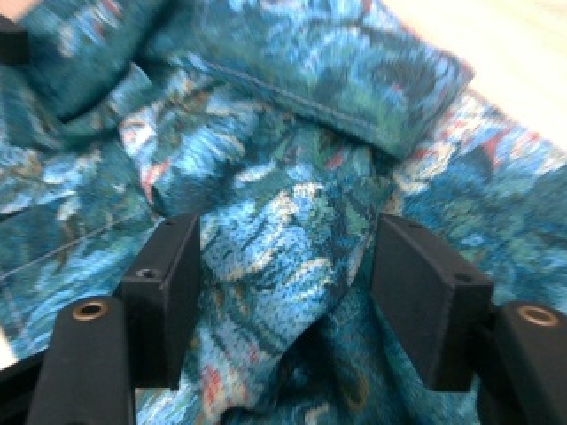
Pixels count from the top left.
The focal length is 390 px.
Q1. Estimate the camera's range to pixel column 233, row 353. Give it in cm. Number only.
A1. 12.1

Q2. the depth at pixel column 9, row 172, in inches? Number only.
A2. 7.9

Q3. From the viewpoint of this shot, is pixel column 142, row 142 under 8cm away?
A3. No.

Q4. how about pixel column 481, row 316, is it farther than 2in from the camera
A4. Yes.

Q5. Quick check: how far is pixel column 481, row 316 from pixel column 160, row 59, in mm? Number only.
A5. 198

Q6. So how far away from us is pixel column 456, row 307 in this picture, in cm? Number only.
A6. 7.5

